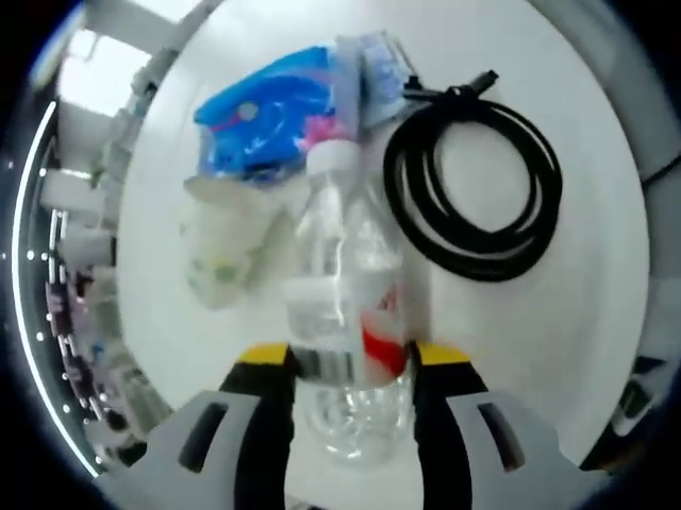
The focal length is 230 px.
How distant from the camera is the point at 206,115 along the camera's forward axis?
13.2 cm

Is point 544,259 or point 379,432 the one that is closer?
point 544,259

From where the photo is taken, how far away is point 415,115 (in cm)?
11.0

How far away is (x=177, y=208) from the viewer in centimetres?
24.1

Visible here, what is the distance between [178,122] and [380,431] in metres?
0.545

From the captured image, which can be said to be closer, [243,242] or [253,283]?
[243,242]

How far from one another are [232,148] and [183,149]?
0.676ft

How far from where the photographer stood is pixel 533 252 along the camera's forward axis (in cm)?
9.1

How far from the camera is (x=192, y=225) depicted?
10.3 cm

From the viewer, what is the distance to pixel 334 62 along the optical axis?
0.104 m

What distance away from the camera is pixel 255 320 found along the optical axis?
0.170 meters

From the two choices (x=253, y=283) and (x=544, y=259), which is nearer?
(x=544, y=259)

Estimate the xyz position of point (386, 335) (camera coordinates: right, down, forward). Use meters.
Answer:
(0.015, 0.034, 0.084)

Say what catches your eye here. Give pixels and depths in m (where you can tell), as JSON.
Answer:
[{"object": "clear bottle", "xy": [345, 308]}, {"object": "paper cup", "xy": [223, 250], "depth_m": 0.122}]

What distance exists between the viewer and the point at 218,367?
193 mm

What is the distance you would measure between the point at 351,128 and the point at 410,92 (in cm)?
4.4

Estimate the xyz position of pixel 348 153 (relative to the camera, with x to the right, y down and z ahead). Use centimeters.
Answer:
(-0.1, -4.7, 10.4)

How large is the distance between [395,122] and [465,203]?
0.230ft
